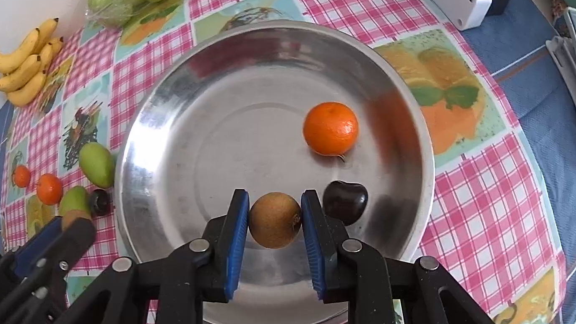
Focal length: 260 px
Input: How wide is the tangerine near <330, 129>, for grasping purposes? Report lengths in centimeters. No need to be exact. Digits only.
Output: 4
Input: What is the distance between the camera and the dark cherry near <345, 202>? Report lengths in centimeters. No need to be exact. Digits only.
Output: 15
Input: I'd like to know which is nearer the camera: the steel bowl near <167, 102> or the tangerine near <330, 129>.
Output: tangerine
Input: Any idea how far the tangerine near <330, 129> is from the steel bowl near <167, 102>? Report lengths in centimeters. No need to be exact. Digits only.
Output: 14
